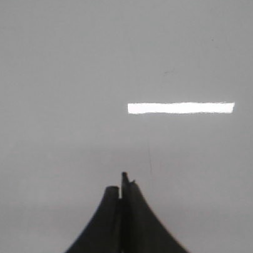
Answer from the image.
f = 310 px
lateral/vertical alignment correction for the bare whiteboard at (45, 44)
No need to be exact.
Left 8 cm; up 4 cm
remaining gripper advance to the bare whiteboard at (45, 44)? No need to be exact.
24 cm
